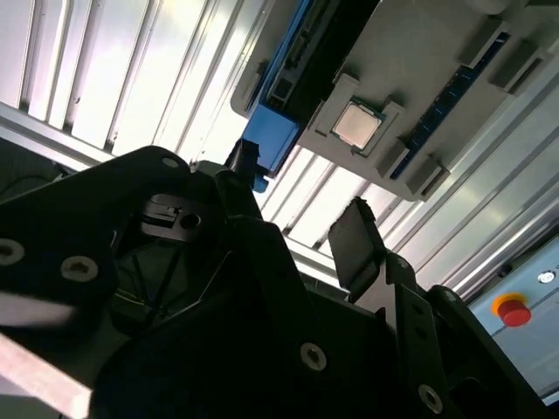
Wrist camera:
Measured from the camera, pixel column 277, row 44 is 277 mm away.
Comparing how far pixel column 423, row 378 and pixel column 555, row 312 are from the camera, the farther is pixel column 555, row 312.
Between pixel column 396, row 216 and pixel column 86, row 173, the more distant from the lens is pixel column 396, row 216.
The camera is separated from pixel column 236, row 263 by 85 mm.
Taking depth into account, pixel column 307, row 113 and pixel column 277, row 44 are 150 mm apart.
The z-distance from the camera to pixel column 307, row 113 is 158 mm.
